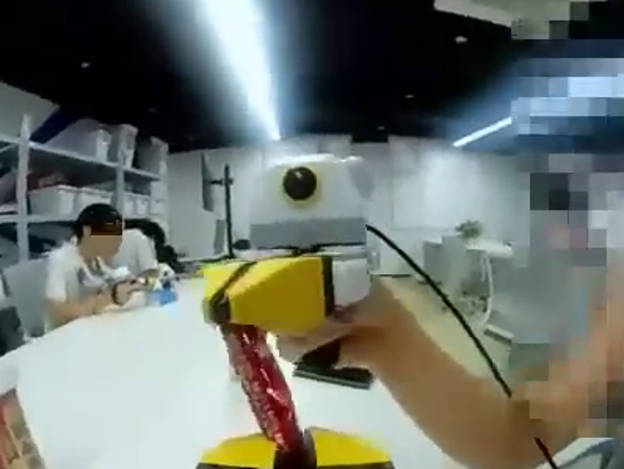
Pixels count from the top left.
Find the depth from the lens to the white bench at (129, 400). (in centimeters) Somewhere near 50.9 cm.
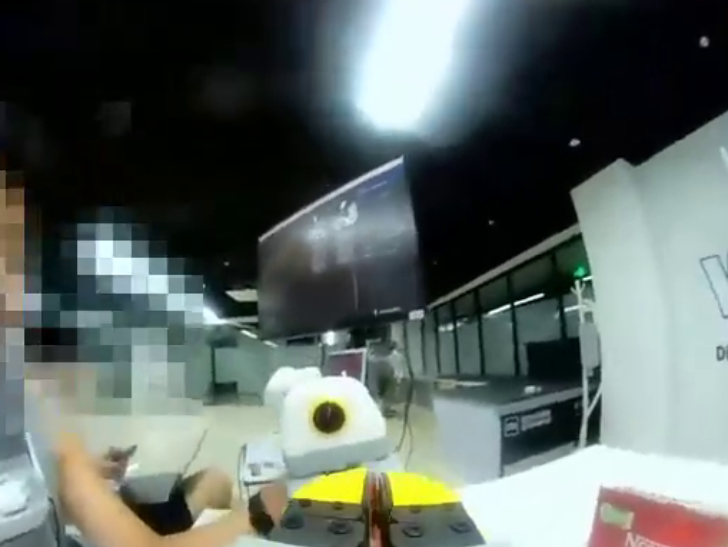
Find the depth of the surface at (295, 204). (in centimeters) Somewhere near 279.7 cm.
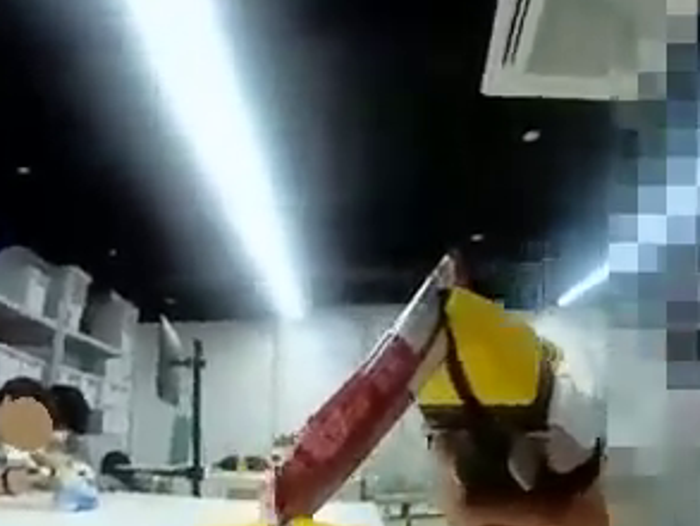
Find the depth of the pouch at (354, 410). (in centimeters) Somewhere near 13.7 cm.
